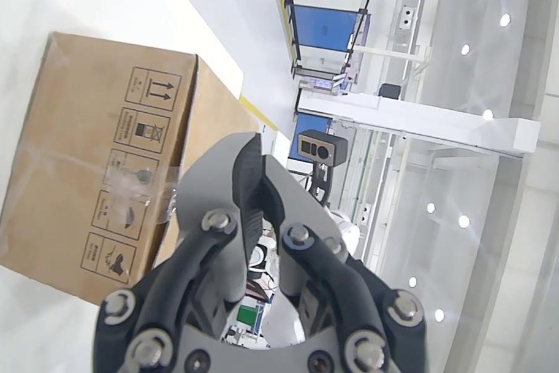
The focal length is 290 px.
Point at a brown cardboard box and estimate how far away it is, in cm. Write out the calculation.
Position in the image: (114, 123)
Edges: (87, 300), (164, 50)
Size in pixels = √((164 - 87)² + (300 - 50)²) = 262 px
Physical size ≈ 22.3 cm
Distance from the camera = focal length · physical size / size in pixels = 290 · 22.3 / 262 = 24.7 cm
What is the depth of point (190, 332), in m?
0.064
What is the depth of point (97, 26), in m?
0.338
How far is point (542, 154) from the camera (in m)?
4.241
